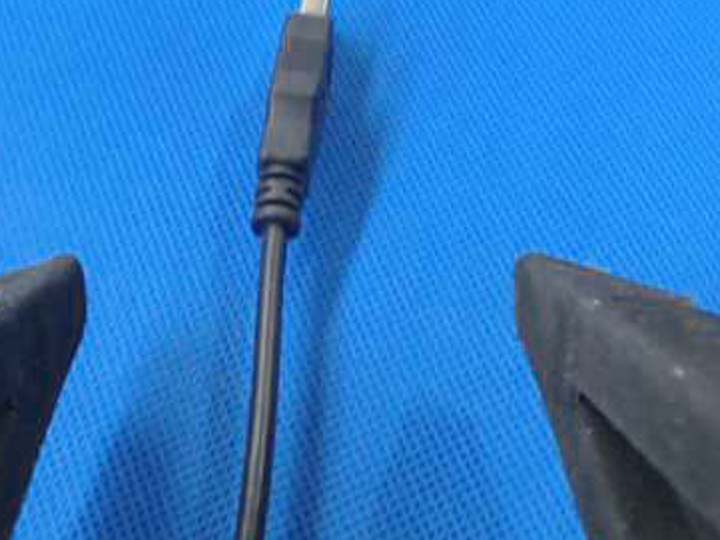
(1) What depth does the camera see pixel x=383, y=459 at, in m? A rough figure will do. Leave out the unit.
Solution: 0.18
(2) Please report the distance between the lens and pixel x=166, y=457. I need it in m. A rough figure will do. Leave out the unit.
Solution: 0.17
(3) Depth check: is pixel x=385, y=4 in front of pixel x=421, y=437 from the camera's point of view?
Solution: No.
(4) Depth of pixel x=72, y=70 from the viewer, in m? A rough figure will do. Leave out the unit.
Solution: 0.21
(5) I'm checking: pixel x=413, y=345 further than 0.1 meters from the camera?
Solution: Yes.
(6) Along the viewing direction, how far away is pixel x=367, y=275, in m? A rough figure will do. Leave out the unit.
Solution: 0.19
